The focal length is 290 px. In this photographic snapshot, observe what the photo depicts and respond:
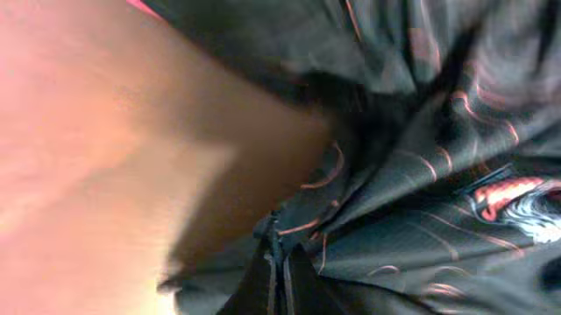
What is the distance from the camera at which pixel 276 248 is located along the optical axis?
8.7 cm

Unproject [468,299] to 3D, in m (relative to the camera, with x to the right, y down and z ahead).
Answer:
(0.145, 0.110, 0.214)

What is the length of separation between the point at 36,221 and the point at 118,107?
9.8 centimetres

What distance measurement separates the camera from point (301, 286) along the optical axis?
0.062 meters

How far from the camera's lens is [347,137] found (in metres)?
0.213

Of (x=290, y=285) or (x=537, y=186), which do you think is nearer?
(x=290, y=285)

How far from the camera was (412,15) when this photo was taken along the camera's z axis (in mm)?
211

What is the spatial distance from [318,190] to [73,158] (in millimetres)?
176

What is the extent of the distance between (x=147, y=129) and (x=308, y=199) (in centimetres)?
12.5

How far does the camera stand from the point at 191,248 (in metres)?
0.203

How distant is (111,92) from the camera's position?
0.203m

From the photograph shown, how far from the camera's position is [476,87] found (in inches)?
8.34

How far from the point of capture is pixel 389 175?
0.661 ft

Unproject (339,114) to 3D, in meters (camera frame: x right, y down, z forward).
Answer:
(0.047, -0.032, 0.215)

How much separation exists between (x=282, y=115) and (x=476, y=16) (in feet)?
0.540

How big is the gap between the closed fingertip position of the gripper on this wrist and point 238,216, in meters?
0.115

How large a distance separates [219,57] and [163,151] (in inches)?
3.16

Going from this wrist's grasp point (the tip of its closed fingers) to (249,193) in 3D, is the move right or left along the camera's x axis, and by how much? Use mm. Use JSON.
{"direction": "left", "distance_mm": 20}

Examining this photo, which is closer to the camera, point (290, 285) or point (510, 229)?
point (290, 285)

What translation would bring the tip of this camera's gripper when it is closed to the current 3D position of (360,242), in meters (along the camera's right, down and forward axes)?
(0.059, 0.026, 0.105)

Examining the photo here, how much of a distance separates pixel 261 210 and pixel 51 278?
0.154m

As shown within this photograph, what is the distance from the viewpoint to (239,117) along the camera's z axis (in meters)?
0.208

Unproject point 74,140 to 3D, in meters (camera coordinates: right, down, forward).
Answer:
(-0.145, -0.011, 0.201)

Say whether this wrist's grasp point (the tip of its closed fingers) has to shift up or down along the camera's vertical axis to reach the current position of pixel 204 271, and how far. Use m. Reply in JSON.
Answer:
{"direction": "down", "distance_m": 0.047}

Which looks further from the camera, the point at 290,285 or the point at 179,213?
the point at 179,213
